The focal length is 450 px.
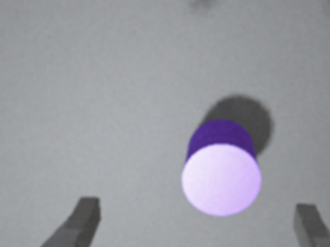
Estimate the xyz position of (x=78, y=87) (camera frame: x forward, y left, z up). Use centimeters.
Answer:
(23.7, 4.4, 1.8)

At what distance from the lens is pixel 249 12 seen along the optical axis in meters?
0.22

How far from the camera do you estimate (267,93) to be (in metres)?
0.23

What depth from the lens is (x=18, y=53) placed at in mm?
234

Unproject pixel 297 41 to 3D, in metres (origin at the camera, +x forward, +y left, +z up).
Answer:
(0.217, -0.064, 0.039)

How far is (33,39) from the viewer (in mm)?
231

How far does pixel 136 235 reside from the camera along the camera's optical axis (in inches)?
10.27

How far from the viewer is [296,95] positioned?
225 millimetres

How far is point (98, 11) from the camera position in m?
0.22

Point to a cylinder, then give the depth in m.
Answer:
(220, 168), 0.201 m

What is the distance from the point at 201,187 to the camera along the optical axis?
0.20 meters
